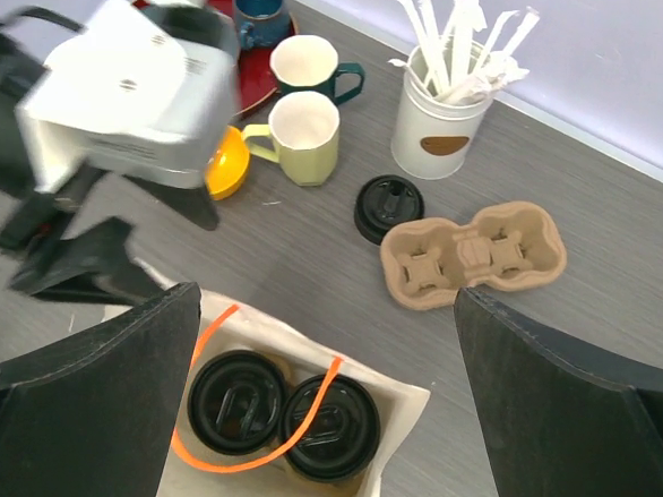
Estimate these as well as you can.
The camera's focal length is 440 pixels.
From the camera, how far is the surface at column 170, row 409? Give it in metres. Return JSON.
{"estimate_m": 0.126}
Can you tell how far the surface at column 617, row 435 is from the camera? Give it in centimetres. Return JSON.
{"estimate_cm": 6.6}
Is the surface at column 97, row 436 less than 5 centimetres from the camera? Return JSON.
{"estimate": false}
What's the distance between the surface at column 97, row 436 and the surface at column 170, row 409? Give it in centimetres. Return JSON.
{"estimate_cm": 3.9}
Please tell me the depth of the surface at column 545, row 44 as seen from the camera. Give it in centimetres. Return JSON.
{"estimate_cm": 59.3}
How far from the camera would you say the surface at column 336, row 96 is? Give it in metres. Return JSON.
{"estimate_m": 0.633}
